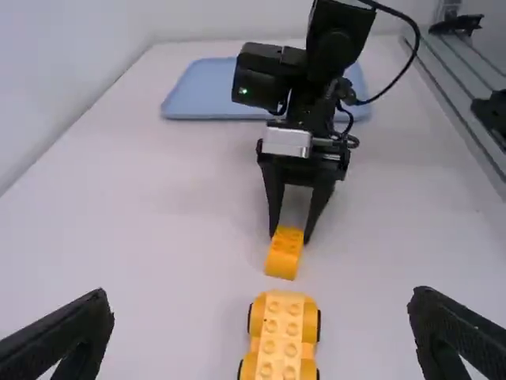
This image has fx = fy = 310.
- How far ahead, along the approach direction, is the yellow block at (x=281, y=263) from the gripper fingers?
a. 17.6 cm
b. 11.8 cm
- a
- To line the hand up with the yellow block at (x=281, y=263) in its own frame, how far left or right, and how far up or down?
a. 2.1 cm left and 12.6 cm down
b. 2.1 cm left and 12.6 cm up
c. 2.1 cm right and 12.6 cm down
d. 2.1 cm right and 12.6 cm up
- c
